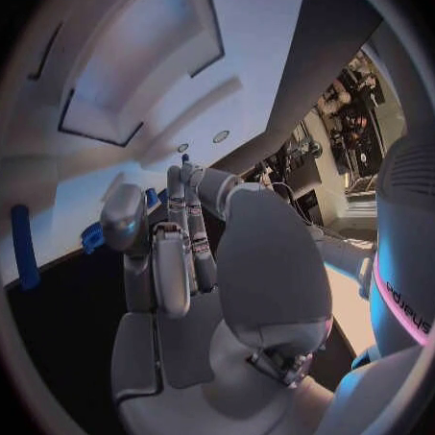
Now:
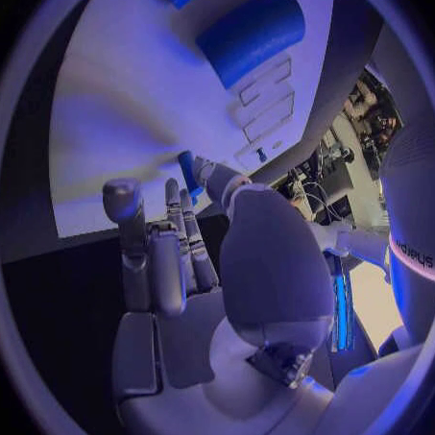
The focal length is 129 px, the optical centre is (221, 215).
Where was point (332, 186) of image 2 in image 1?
[300, 180]
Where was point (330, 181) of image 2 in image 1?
[298, 174]
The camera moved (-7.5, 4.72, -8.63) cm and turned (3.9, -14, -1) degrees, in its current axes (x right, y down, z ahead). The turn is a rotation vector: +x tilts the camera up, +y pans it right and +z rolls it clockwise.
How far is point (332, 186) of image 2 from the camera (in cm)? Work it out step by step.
Match in image 1: (300, 180)
Lens distortion: too large to triangulate
Depth by eye ≈ 122.3 cm
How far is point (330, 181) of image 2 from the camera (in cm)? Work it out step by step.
Match in image 1: (298, 174)
Lens distortion: too large to triangulate
Depth by eye ≈ 124.2 cm
